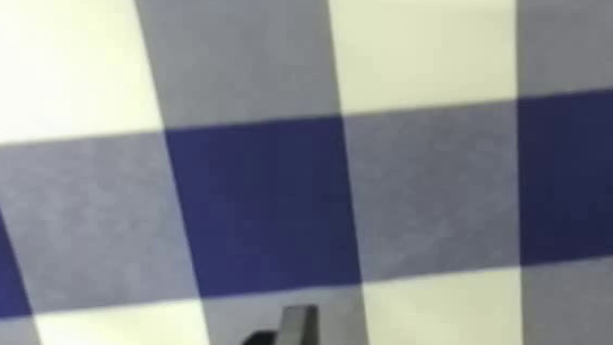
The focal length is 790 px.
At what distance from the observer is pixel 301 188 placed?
192 mm

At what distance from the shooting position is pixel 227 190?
192 mm

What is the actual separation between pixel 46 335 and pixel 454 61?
122 millimetres

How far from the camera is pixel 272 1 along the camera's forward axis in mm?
177

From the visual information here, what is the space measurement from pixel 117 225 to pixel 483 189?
8.9 centimetres

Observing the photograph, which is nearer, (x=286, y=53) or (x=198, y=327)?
(x=286, y=53)

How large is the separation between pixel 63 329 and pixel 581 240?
13.4cm

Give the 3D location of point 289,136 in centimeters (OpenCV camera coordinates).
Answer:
(-0.4, -0.8, 18.7)

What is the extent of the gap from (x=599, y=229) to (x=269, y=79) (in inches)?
3.56

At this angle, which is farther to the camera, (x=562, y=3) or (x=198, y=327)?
(x=198, y=327)

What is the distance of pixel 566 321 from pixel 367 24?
0.095m

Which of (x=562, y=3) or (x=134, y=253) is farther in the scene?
(x=134, y=253)

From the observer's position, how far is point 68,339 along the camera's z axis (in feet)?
0.674

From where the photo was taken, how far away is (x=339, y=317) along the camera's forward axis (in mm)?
204

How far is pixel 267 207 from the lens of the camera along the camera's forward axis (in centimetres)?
19.3

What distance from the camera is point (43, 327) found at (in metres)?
0.204

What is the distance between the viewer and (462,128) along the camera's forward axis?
0.612 feet

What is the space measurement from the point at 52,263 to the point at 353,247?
73mm

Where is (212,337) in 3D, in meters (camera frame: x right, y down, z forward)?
(-0.024, 0.043, 0.206)

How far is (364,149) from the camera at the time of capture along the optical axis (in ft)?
0.618

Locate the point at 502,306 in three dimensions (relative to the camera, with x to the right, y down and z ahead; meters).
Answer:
(0.052, 0.035, 0.203)
